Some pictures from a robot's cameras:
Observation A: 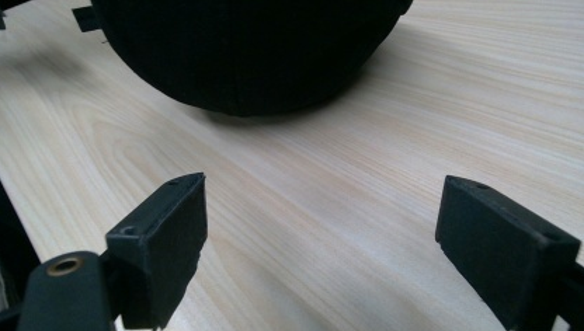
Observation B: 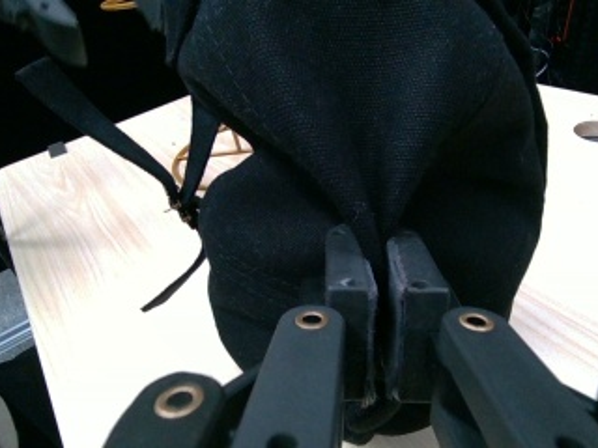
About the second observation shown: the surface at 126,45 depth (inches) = 46.2
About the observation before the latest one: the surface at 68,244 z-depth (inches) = 6.4
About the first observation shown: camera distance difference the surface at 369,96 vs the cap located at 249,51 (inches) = 2.4
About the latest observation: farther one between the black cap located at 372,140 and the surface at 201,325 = surface at 201,325
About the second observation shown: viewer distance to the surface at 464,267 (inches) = 4.5
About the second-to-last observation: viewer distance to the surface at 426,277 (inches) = 4.9
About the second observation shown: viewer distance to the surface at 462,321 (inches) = 2.7
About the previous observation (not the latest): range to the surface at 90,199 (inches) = 7.2
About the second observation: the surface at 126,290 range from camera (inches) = 13.4
